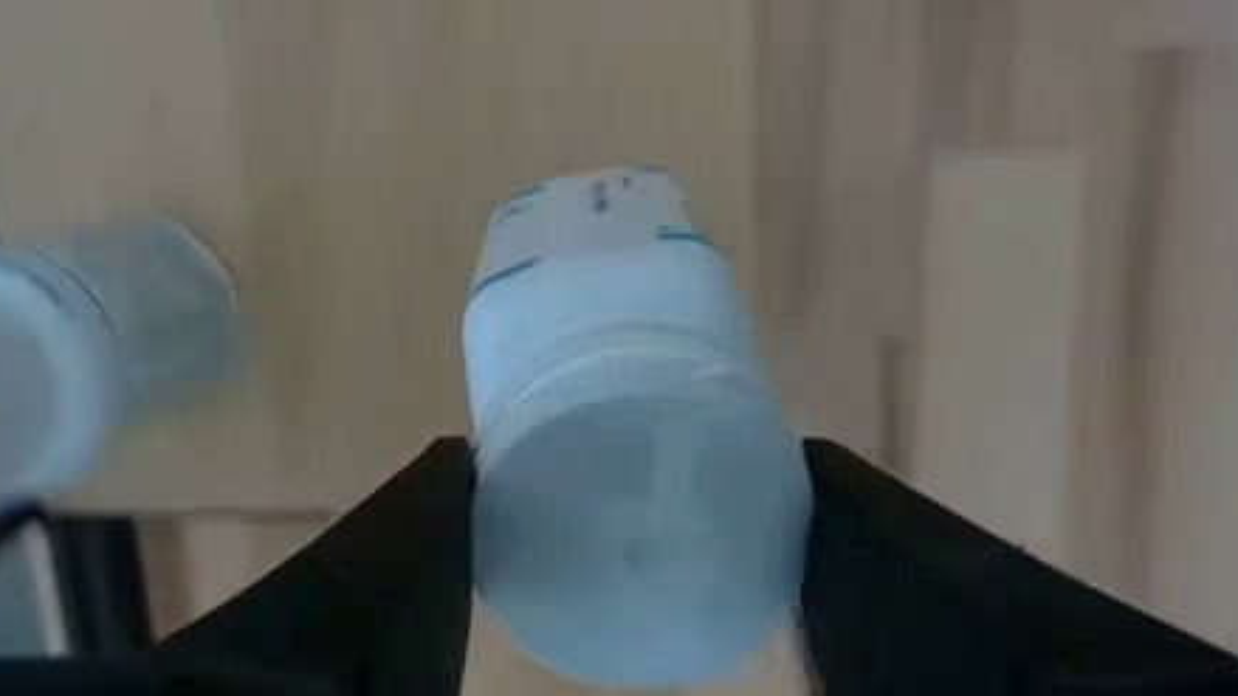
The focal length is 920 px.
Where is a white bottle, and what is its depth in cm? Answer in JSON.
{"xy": [647, 488], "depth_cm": 9.5}
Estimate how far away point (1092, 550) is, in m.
0.27
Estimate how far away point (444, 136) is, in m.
0.22
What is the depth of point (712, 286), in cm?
11.2
